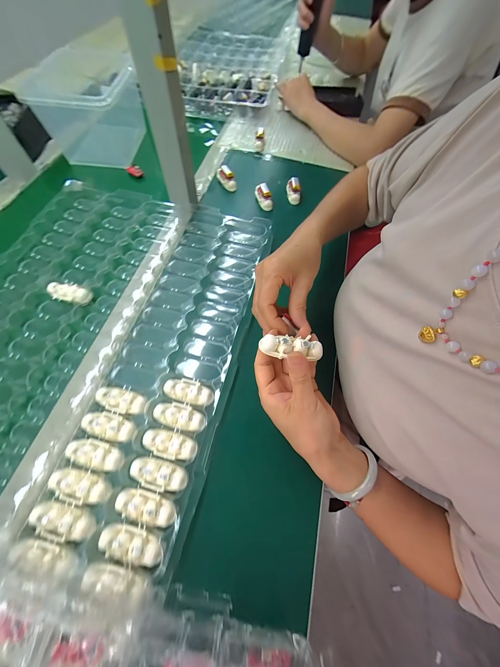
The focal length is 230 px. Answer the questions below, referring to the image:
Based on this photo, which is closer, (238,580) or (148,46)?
(238,580)

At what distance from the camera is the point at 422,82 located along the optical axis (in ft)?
1.424

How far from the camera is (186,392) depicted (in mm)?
295

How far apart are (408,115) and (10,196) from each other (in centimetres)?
79.7

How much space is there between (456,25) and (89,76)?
2.746ft

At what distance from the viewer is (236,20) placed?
2.740 feet

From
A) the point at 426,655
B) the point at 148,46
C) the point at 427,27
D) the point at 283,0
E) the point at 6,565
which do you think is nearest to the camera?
the point at 6,565

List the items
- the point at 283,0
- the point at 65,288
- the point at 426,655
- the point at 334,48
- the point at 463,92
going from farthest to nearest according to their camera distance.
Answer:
the point at 283,0
the point at 426,655
the point at 334,48
the point at 463,92
the point at 65,288

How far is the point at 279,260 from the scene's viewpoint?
0.237 metres

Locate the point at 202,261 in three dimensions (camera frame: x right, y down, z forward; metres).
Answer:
(-0.079, -0.120, 0.390)

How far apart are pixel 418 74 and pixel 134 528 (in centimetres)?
82.3

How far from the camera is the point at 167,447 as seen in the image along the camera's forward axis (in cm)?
26.9

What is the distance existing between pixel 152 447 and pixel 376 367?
25.8cm

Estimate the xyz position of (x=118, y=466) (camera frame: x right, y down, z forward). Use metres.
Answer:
(-0.147, 0.149, 0.261)

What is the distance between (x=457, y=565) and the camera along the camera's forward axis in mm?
221

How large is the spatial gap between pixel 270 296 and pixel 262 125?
60.9cm

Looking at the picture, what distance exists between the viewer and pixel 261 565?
23.1 centimetres

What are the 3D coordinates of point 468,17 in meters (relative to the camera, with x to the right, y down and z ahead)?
(0.351, -0.508, 0.375)

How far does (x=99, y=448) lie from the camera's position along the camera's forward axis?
263 millimetres

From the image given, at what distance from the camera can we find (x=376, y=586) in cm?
83.6

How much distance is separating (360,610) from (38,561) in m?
1.070

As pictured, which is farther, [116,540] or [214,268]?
[214,268]

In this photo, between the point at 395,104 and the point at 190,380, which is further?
the point at 395,104
